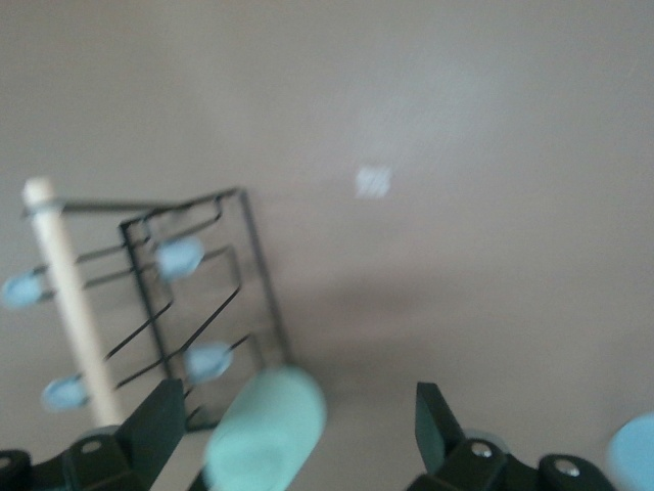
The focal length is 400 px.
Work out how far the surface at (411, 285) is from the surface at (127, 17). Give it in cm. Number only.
37.7

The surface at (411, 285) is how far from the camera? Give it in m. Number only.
0.375

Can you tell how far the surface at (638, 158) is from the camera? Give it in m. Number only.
0.340

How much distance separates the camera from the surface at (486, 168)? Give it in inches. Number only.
14.0

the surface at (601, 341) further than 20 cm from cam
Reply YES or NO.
YES

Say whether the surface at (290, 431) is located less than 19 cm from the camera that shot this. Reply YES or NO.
NO

